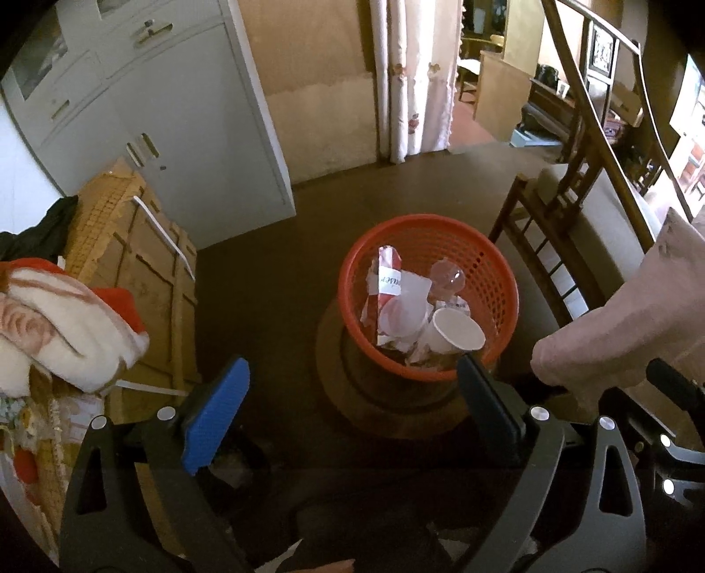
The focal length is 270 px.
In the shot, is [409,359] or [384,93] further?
[384,93]

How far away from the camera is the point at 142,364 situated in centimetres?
51.9

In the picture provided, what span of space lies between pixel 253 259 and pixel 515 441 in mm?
1056

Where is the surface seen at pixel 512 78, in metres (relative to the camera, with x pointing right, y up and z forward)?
(1.078, 1.381, 1.206)

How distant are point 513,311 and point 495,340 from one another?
3.8 cm

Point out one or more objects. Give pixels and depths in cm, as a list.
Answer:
- white cup (456, 333): 28.4 cm
- round stool (388, 406): 39.2 cm
- carton (388, 278): 31.1 cm

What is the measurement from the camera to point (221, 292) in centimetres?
94.5

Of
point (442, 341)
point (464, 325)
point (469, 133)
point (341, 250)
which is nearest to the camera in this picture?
point (442, 341)

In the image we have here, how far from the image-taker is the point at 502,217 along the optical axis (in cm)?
67.4

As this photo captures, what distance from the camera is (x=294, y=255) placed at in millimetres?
1001

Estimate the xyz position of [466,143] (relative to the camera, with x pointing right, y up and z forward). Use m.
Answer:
(0.777, 0.950, 1.567)

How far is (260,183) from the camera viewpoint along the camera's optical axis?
92.1 cm

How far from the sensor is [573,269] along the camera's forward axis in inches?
17.79

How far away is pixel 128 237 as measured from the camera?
1.875 feet

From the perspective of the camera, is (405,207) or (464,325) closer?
(464,325)

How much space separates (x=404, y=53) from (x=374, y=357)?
129.8 cm

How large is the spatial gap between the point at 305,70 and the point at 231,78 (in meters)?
0.501

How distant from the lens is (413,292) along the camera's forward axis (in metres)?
0.325
